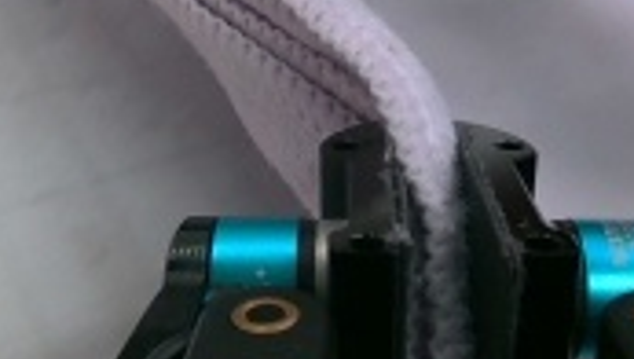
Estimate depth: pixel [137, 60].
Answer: 17.5 centimetres, roughly.
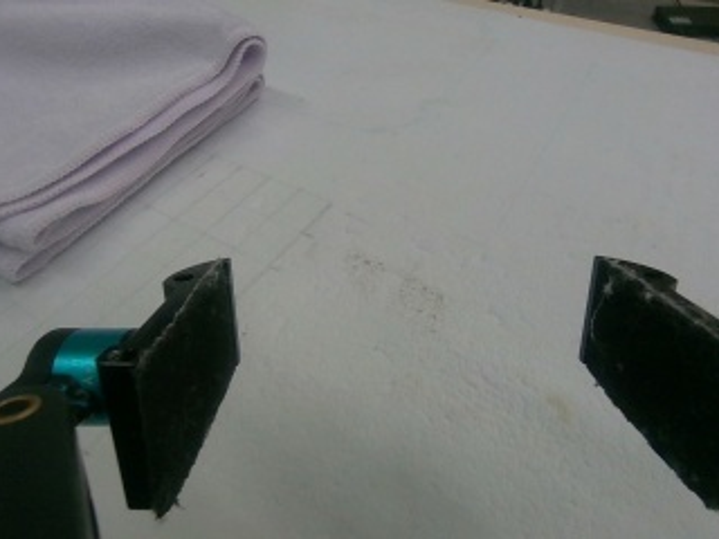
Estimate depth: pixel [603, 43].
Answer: 34.7 centimetres, roughly.
